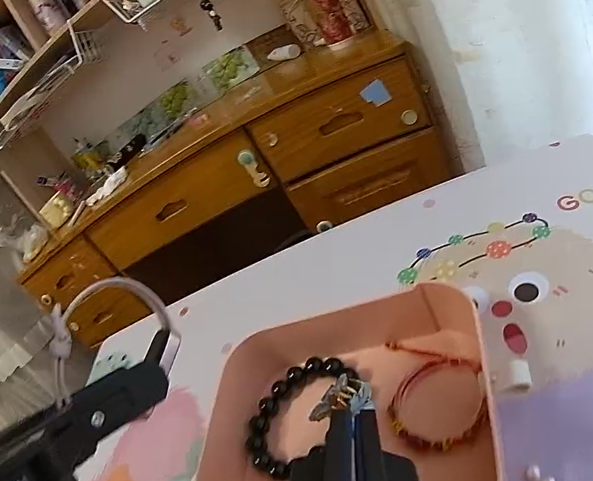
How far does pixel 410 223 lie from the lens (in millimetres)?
371

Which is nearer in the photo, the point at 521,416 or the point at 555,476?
the point at 555,476

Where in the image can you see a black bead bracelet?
(276, 422)

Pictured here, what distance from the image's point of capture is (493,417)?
0.494ft

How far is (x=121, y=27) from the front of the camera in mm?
1121

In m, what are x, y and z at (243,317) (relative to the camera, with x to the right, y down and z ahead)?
(-0.052, 0.073, 0.390)

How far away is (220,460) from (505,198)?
31.5cm

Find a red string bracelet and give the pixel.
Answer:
[436, 409]

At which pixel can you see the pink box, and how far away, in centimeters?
[343, 322], 26.6 centimeters

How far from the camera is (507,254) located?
0.927 feet

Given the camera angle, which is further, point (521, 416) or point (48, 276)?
point (48, 276)

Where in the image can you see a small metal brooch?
[339,399]

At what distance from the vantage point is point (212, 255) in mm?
1354

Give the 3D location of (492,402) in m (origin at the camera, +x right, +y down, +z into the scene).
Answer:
(0.087, 0.071, 0.157)

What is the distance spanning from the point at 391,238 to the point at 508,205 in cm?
11.1

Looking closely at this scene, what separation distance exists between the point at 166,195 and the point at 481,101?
67.5 centimetres

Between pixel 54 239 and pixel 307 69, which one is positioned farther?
pixel 54 239

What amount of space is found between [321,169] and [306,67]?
25.4 centimetres

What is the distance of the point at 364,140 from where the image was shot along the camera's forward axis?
798 millimetres

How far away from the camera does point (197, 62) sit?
121.3cm

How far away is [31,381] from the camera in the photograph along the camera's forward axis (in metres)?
1.13
